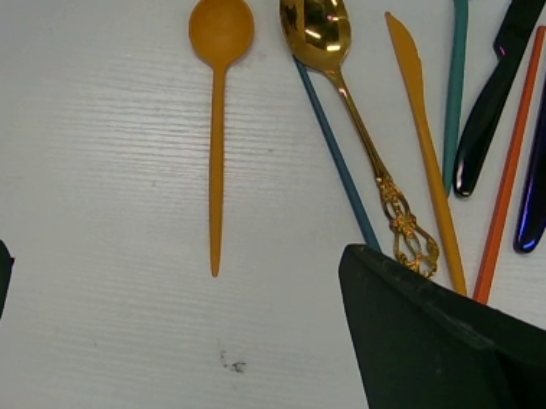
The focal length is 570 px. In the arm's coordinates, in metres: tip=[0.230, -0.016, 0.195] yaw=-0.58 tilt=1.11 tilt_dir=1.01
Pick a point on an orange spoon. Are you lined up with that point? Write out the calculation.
Orange spoon: pixel (221, 29)
Spot straight below the gripper: (200, 291)
Gap right in the image ~ 0.014 m
Gap up in the image ~ 0.161 m
Image right, in the arm's axes = (cos(yaw), sin(yaw)) = (cos(-0.58), sin(-0.58)) = (0.836, -0.548)
Image up, in the arm's axes = (-sin(yaw), cos(yaw)) = (0.548, 0.836)
Move = gap right * image right + gap up * image up = 0.014 * (0.836, -0.548) + 0.161 * (0.548, 0.836) = (0.100, 0.127) m
Goal = tip + move = (0.230, -0.016) + (0.100, 0.127) = (0.330, 0.111) m
Distance to move = sqrt(0.100**2 + 0.127**2) = 0.162 m
Lined up (within 0.02 m)? 0.162 >= 0.02, so no
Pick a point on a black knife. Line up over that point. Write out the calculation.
Black knife: pixel (522, 16)
Spot straight below the gripper: (200, 291)
Gap right in the image ~ 0.204 m
Gap up in the image ~ 0.171 m
Image right, in the arm's axes = (cos(yaw), sin(yaw)) = (cos(-0.58), sin(-0.58)) = (0.836, -0.548)
Image up, in the arm's axes = (-sin(yaw), cos(yaw)) = (0.548, 0.836)
Move = gap right * image right + gap up * image up = 0.204 * (0.836, -0.548) + 0.171 * (0.548, 0.836) = (0.264, 0.031) m
Goal = tip + move = (0.230, -0.016) + (0.264, 0.031) = (0.494, 0.015) m
Distance to move = sqrt(0.264**2 + 0.031**2) = 0.266 m
Lined up before the move (within 0.02 m)? 0.266 >= 0.02, so no
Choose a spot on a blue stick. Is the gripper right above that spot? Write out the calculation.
Blue stick: pixel (359, 209)
Spot straight below the gripper: (200, 291)
Gap right in the image ~ 0.095 m
Gap up in the image ~ 0.048 m
Image right, in the arm's axes = (cos(yaw), sin(yaw)) = (cos(-0.58), sin(-0.58)) = (0.836, -0.548)
Image up, in the arm's axes = (-sin(yaw), cos(yaw)) = (0.548, 0.836)
Move = gap right * image right + gap up * image up = 0.095 * (0.836, -0.548) + 0.048 * (0.548, 0.836) = (0.106, -0.012) m
Goal = tip + move = (0.230, -0.016) + (0.106, -0.012) = (0.336, -0.028) m
Distance to move = sqrt(0.106**2 + (-0.012)**2) = 0.107 m
Lined up (within 0.02 m)? 0.107 >= 0.02, so no
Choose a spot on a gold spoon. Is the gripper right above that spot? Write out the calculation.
Gold spoon: pixel (313, 15)
Spot straight below the gripper: (200, 291)
Gap right in the image ~ 0.069 m
Gap up in the image ~ 0.163 m
Image right, in the arm's axes = (cos(yaw), sin(yaw)) = (cos(-0.58), sin(-0.58)) = (0.836, -0.548)
Image up, in the arm's axes = (-sin(yaw), cos(yaw)) = (0.548, 0.836)
Move = gap right * image right + gap up * image up = 0.069 * (0.836, -0.548) + 0.163 * (0.548, 0.836) = (0.147, 0.098) m
Goal = tip + move = (0.230, -0.016) + (0.147, 0.098) = (0.377, 0.082) m
Distance to move = sqrt(0.147**2 + 0.098**2) = 0.177 m
Lined up (within 0.02 m)? 0.177 >= 0.02, so no
